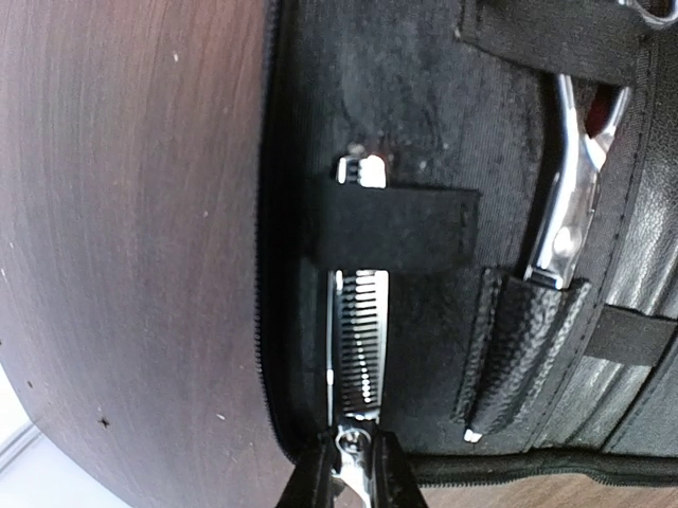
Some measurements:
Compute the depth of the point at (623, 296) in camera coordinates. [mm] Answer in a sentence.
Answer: From where the picture was taken, the point at (623, 296) is about 78 mm away.
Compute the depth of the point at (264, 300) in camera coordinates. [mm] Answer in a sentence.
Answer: From where the picture was taken, the point at (264, 300) is about 96 mm away.
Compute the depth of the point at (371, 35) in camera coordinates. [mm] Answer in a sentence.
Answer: From where the picture was taken, the point at (371, 35) is about 68 mm away.
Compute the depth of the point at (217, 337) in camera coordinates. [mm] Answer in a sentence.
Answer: From where the picture was taken, the point at (217, 337) is about 137 mm away.
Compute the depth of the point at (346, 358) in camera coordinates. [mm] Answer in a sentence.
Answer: From where the picture was taken, the point at (346, 358) is about 90 mm away.
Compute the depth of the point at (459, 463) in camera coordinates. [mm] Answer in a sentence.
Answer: From where the picture was taken, the point at (459, 463) is about 113 mm away.
